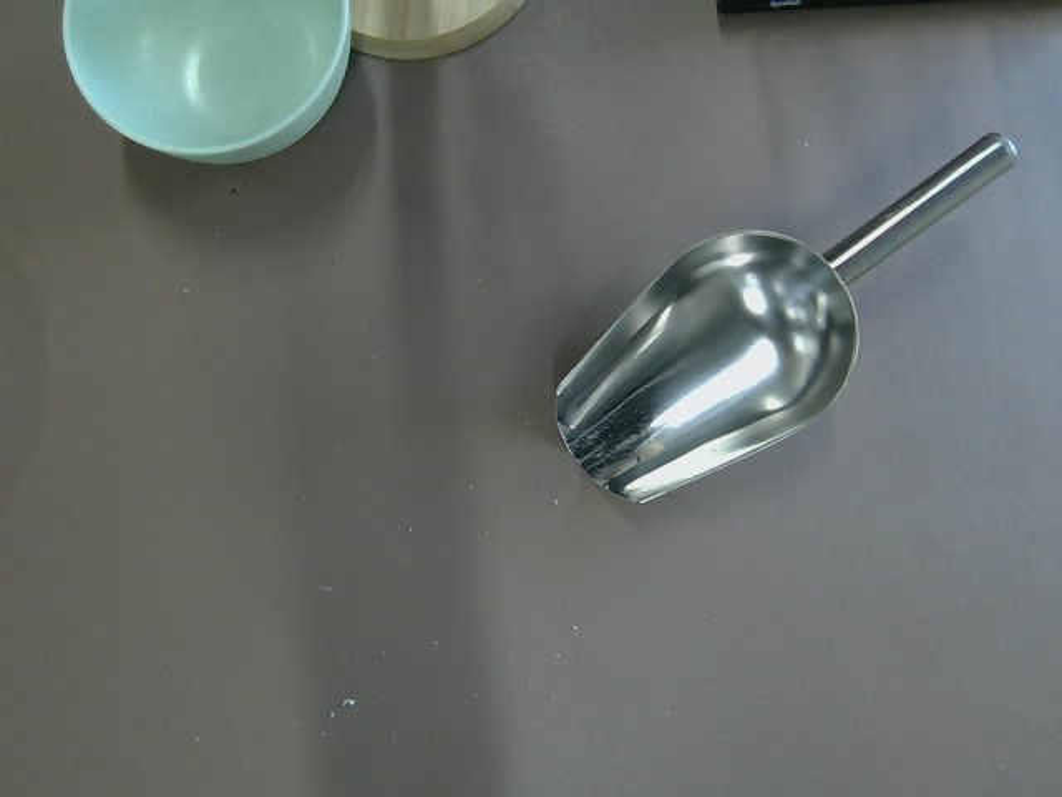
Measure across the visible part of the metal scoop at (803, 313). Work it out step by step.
Physical size ≈ 8.0 cm
Edge pixels: (732, 235), (850, 363)
Size in the image = √((850 - 732)² + (363 - 235)²) = 174 px
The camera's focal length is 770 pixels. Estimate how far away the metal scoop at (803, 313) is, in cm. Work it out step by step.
Distance from the camera = focal length × physical size / size in the image = 770 × 8.0 / 174 = 35.4 cm
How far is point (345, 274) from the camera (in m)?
0.401
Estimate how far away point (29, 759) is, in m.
0.387
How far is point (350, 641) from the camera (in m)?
0.387
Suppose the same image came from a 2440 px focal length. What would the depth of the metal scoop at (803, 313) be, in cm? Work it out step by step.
Distance from the camera = focal length × physical size / size in the image = 2440 × 8.0 / 174 = 112.2 cm
